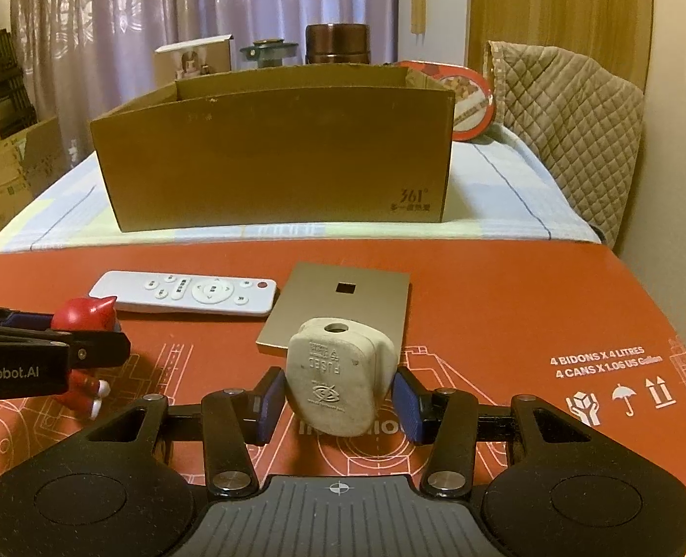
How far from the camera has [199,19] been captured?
1099mm

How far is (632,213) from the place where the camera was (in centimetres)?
69.4

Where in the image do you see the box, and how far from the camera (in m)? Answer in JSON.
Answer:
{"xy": [281, 158], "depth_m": 0.294}

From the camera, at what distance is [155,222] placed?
1.086ft

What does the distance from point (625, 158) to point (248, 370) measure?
0.861 m

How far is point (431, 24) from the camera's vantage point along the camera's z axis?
76.0cm

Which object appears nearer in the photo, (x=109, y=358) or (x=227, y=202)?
(x=109, y=358)

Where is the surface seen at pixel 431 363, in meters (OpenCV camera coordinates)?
(0.052, 0.050, 0.207)

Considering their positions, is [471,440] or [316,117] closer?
[471,440]

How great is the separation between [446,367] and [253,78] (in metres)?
0.428

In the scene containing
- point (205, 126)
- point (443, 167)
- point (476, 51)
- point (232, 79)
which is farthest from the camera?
point (476, 51)

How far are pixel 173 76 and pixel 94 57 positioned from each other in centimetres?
123.8

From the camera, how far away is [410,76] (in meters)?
0.399

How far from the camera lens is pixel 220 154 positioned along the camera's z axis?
28.9 centimetres

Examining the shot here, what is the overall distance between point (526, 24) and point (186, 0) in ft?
3.973

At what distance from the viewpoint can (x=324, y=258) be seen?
296 millimetres

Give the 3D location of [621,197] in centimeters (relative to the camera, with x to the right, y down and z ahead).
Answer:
(64.7, -19.2, 65.5)

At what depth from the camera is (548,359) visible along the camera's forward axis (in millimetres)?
203

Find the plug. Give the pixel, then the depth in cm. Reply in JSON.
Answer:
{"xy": [339, 379], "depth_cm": 12.6}
